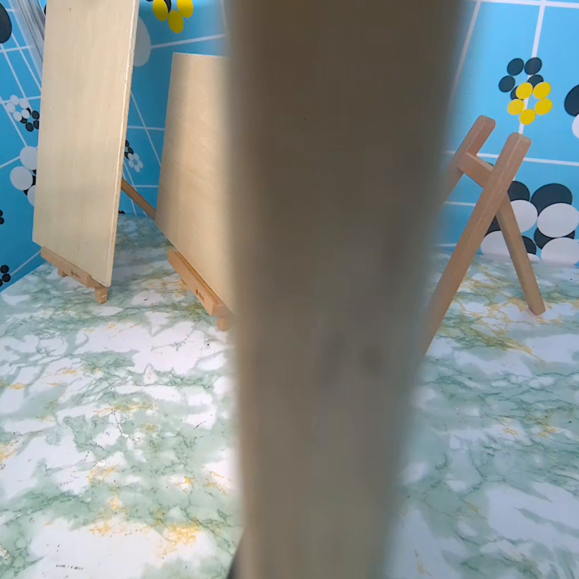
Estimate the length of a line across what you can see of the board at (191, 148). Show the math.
Physical size ≈ 32.2 cm
Edge pixels: (188, 54), (195, 271)
Size in pixels = √((195 - 188)² + (271 - 54)²) = 217 px
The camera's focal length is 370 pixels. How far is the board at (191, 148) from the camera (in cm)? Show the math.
Depth = focal length · physical size / size in pixels = 370 · 32.2 / 217 = 54.9 cm
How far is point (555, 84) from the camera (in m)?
0.513
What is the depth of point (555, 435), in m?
0.387
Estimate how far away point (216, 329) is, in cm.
56.4
